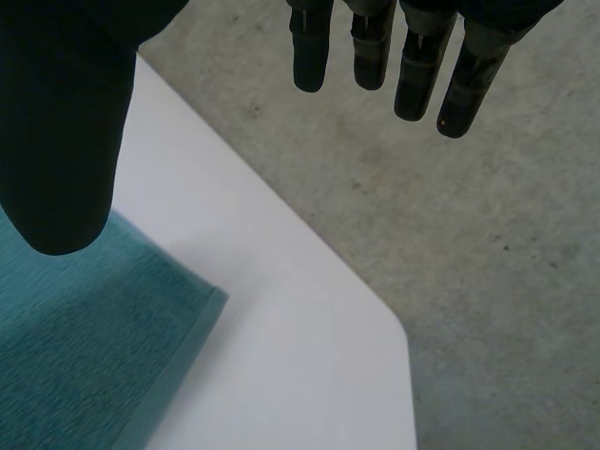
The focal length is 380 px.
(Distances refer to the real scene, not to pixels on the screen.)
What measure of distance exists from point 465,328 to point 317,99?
457 mm

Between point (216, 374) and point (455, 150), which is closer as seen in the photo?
point (216, 374)

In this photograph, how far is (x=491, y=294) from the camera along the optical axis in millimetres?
616

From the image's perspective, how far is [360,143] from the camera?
0.582 meters

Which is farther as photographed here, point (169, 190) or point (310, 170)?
point (310, 170)

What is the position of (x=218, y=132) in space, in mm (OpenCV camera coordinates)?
(-137, -154, 623)

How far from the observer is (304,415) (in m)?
0.325

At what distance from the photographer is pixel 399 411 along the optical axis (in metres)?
0.456

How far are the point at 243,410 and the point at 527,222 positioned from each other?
0.503 meters

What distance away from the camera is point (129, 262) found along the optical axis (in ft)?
0.885

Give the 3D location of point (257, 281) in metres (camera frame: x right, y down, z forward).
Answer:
(-0.047, 0.061, 0.412)

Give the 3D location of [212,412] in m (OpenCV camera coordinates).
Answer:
(-0.061, 0.130, 0.259)

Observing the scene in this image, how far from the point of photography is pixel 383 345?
0.541m

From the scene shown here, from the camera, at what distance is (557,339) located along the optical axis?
0.617m

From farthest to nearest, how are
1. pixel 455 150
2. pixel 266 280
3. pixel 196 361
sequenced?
pixel 455 150
pixel 266 280
pixel 196 361

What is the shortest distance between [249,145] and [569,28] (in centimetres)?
46.9

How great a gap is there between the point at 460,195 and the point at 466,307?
0.642 ft

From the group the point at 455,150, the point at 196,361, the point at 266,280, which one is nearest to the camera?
the point at 196,361

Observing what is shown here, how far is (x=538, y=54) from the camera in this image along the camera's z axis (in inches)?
19.52

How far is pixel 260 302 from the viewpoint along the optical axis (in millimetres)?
387

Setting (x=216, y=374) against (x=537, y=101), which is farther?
(x=537, y=101)

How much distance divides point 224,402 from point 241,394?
0.019m

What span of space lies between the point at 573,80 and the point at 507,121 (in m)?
0.091
